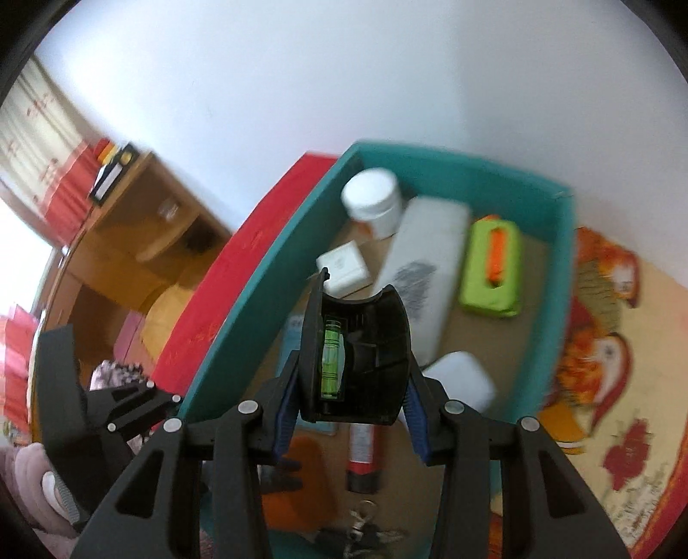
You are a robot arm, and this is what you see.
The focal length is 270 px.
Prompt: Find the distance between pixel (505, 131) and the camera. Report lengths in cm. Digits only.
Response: 15.1

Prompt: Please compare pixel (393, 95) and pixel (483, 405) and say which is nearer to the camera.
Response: pixel (483, 405)

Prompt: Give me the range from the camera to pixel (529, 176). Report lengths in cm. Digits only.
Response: 15.1

